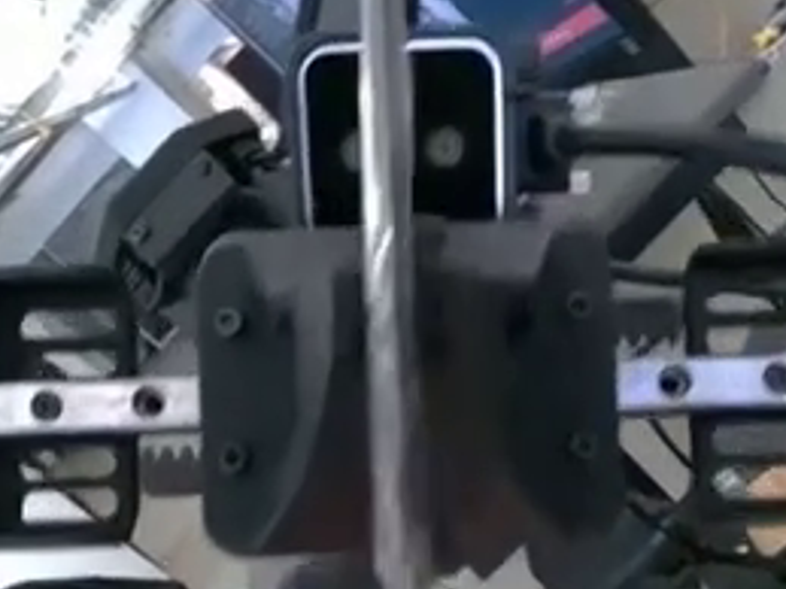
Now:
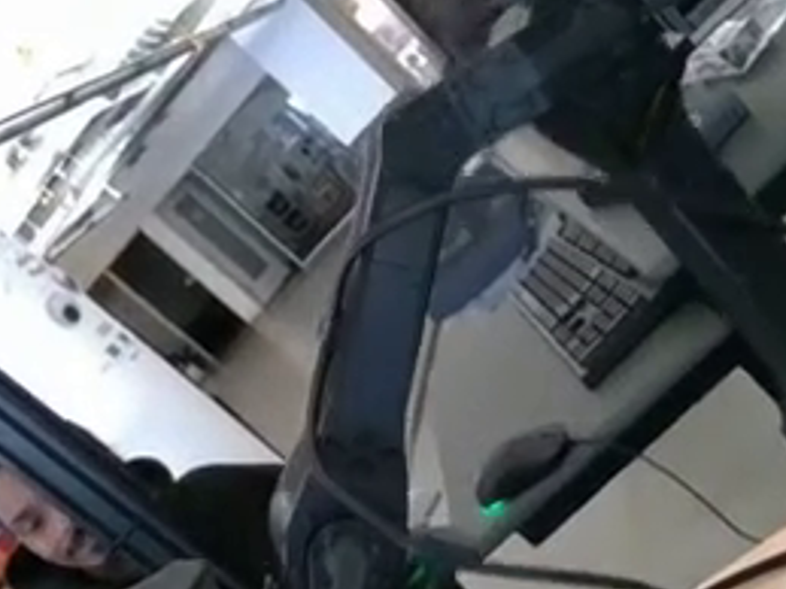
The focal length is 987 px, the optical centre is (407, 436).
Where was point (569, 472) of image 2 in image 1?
out of view
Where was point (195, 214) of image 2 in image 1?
hidden
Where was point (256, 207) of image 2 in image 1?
hidden
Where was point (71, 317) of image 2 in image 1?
out of view
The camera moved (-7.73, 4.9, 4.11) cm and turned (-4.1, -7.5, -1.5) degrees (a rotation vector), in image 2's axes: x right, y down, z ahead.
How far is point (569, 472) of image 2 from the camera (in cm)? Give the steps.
Same point in image 1: out of view, so can't triangulate
Depth ≈ 95.2 cm
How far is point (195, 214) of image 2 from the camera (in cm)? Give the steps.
Same point in image 1: hidden, so can't triangulate
Depth ≈ 455.3 cm
